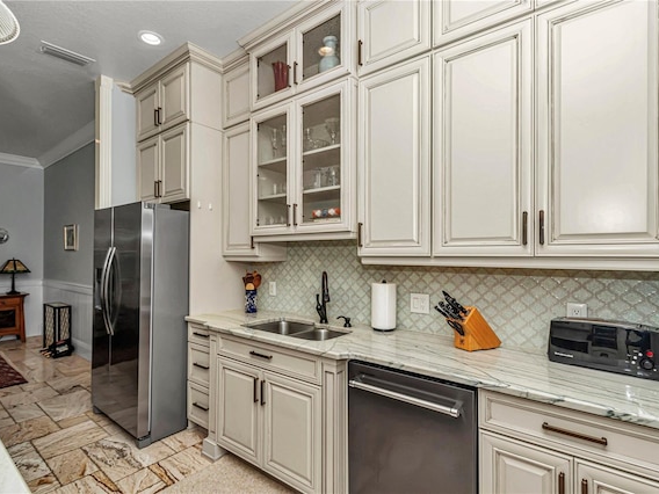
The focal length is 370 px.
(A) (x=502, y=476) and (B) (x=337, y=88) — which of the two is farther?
(B) (x=337, y=88)

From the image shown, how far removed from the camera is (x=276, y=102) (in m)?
2.49

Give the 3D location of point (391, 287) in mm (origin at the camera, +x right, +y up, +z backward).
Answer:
(368, -237, -2206)

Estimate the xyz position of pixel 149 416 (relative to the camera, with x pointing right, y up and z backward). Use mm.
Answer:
(-1251, -1178, -2574)

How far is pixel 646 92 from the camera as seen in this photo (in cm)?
134

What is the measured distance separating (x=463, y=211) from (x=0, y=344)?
6.67 metres

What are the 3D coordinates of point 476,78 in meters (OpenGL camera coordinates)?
(0.68, 0.78, -1.71)

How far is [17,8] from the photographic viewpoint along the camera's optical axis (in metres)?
2.32

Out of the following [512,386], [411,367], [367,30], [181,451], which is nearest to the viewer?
[512,386]

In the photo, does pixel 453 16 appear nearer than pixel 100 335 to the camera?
Yes

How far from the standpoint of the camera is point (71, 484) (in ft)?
7.09

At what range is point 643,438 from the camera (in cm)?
113

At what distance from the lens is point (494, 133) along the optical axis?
1662 millimetres

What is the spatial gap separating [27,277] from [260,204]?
545cm

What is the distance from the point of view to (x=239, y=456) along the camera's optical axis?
2.26 metres

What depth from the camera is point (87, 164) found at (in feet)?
15.9

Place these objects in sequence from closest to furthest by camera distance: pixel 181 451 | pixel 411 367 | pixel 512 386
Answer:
pixel 512 386
pixel 411 367
pixel 181 451

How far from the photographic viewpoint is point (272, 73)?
260 centimetres

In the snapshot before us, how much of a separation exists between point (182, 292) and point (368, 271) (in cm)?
139

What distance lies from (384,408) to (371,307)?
72 cm

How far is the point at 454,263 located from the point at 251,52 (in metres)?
2.06

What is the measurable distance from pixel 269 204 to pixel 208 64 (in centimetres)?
127

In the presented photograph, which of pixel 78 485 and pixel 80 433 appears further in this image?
pixel 80 433
